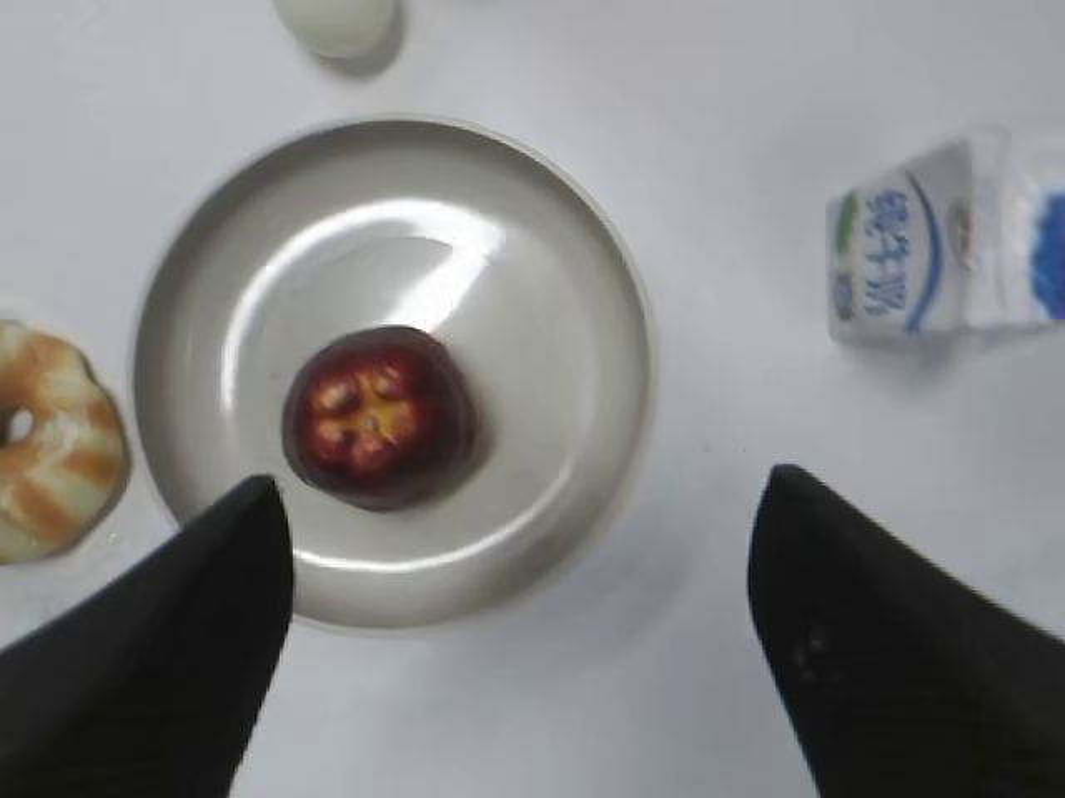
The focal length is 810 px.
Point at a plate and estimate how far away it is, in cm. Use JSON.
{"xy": [574, 248], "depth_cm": 32.7}
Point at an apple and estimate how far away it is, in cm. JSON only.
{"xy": [376, 414], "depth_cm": 27.9}
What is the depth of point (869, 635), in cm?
9.0
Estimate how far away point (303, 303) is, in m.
0.337
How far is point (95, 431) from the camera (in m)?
0.328
